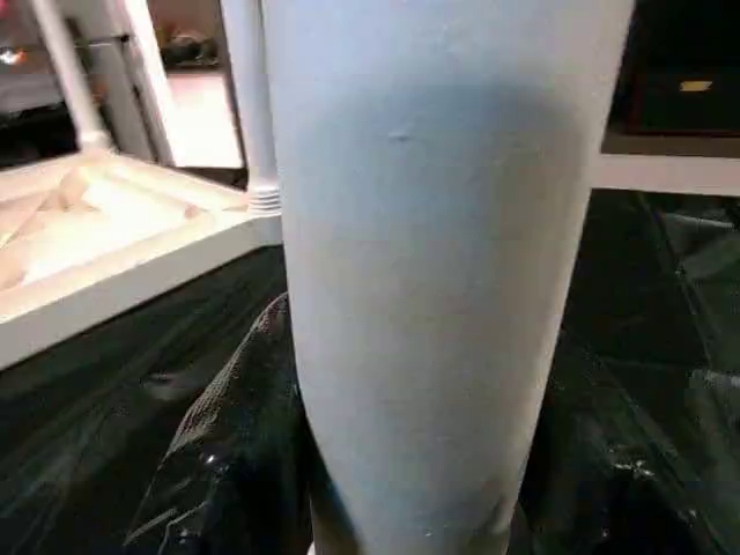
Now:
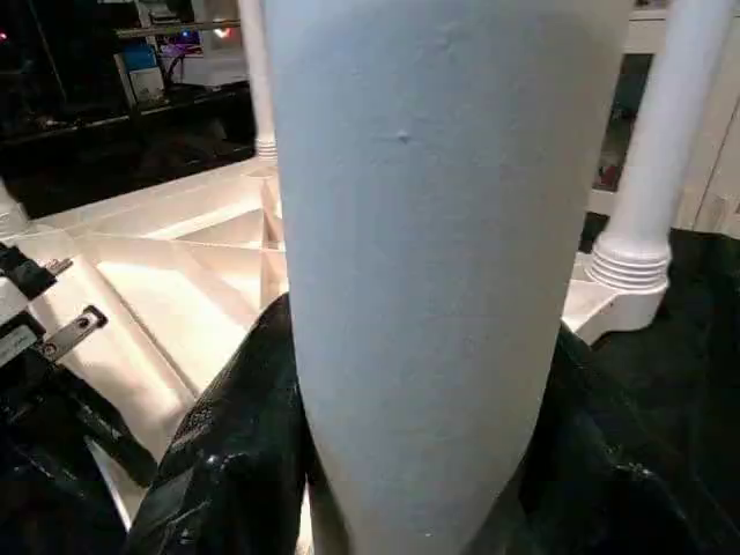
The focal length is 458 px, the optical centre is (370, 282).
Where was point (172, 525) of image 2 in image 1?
on the gripper
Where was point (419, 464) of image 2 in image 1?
moved
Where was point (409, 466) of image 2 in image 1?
moved
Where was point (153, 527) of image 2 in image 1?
on the gripper
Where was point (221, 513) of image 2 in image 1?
on the gripper
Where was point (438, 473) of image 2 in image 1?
moved
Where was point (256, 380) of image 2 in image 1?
on the gripper
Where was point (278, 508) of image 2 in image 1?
on the gripper
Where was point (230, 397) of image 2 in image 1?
on the gripper
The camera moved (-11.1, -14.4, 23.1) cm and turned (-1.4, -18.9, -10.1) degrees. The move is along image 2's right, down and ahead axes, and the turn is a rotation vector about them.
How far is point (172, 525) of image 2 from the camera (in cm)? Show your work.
Match in image 1: it moves with the camera, so can't triangulate
Estimated depth ≈ 4.9 cm
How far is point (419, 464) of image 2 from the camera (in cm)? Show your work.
Match in image 1: it moved, so can't triangulate
Estimated depth ≈ 6.4 cm
